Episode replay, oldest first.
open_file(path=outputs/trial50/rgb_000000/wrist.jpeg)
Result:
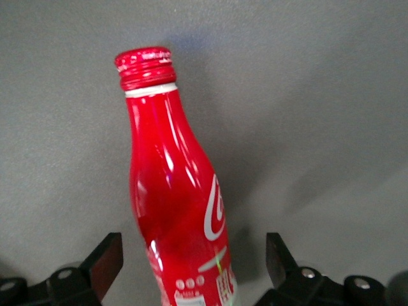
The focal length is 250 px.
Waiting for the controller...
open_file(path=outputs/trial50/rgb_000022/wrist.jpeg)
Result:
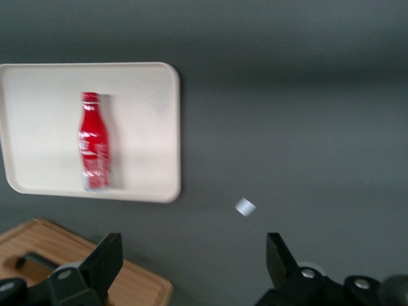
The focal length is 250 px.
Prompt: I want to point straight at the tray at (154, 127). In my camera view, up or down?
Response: up

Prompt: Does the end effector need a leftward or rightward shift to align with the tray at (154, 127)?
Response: left

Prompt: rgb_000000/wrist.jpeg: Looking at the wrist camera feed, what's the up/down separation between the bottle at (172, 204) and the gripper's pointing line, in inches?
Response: 1.2 inches up

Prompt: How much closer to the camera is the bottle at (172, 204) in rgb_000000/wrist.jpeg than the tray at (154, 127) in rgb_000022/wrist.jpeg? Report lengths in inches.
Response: 13.9 inches

